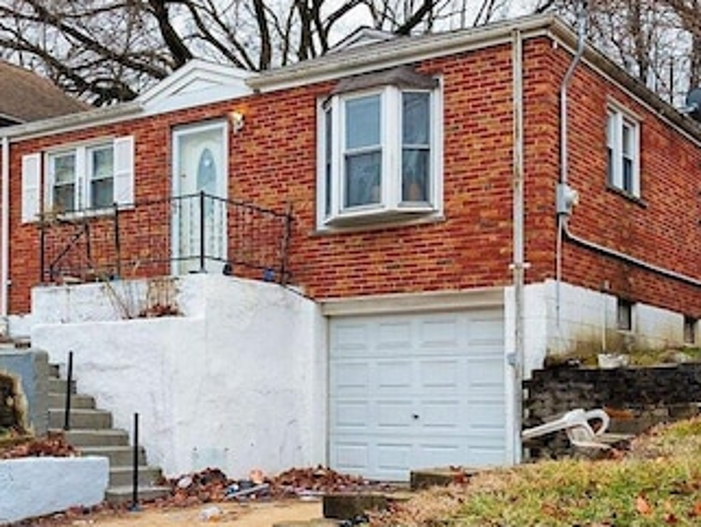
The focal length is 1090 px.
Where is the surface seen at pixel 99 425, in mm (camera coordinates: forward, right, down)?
(12497, -2922, 1880)

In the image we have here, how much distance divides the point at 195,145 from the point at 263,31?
1205 cm

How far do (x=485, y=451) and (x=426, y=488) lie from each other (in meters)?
5.94

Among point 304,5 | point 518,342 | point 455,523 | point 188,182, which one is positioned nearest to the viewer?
point 455,523

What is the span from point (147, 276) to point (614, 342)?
19.9 feet

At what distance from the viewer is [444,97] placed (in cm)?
1280

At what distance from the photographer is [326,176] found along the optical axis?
1339cm

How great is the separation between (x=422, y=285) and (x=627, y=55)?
37.7 ft

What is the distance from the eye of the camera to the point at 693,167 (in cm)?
1667

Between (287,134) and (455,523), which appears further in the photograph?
(287,134)

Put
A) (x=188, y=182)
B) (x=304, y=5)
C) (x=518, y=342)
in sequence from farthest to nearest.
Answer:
1. (x=304, y=5)
2. (x=188, y=182)
3. (x=518, y=342)

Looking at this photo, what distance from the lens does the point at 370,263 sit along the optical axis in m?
13.1

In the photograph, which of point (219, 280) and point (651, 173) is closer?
point (219, 280)

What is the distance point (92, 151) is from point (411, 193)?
539 cm

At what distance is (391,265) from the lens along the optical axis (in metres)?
12.9

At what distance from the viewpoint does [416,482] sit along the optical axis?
6.74 meters

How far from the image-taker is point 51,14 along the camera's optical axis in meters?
25.9

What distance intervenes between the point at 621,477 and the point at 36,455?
248 inches

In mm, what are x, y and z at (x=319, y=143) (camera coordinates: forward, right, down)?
(13490, -383, -1485)

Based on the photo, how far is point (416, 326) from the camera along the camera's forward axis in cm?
1305

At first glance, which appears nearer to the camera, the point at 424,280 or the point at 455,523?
the point at 455,523

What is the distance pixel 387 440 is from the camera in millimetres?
13031

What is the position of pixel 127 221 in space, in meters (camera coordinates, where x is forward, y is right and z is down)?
(14.88, -3.07, -0.57)
